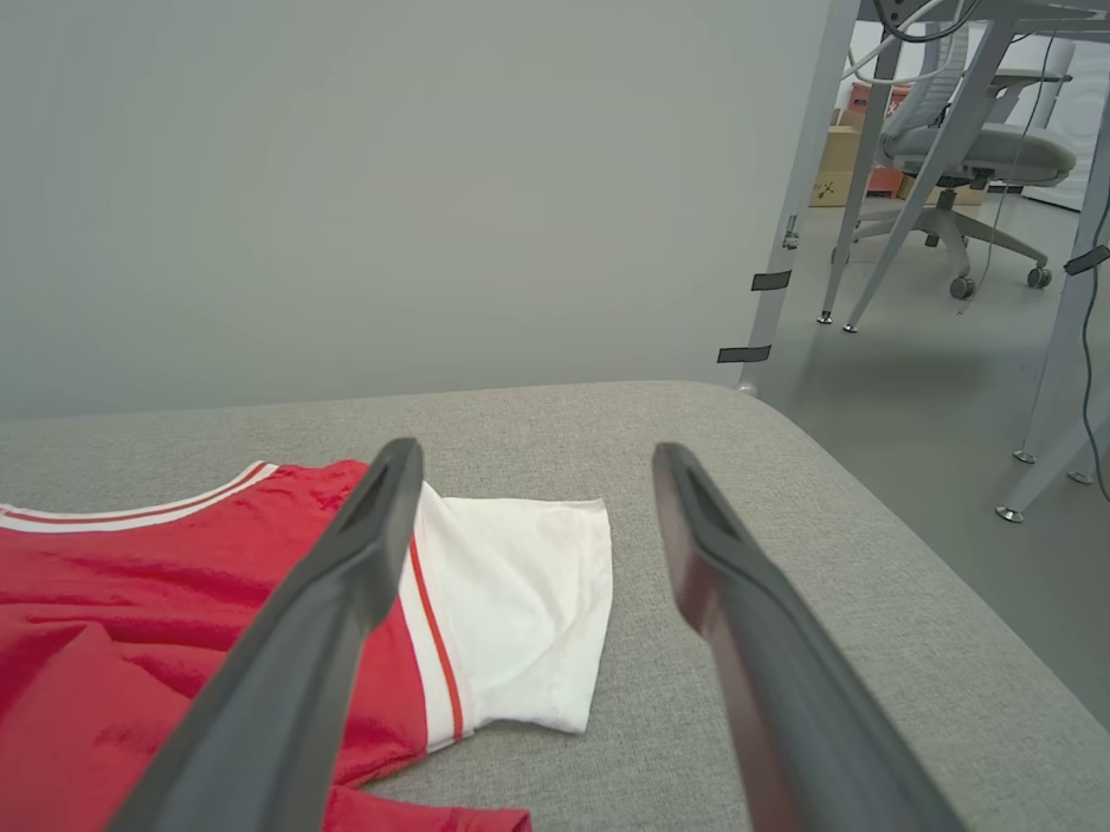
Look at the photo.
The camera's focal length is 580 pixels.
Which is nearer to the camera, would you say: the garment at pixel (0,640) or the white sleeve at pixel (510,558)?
The garment.
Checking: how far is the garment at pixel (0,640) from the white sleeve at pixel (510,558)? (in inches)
~8.2 in.
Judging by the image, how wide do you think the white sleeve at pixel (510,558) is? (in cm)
~8.9 cm.
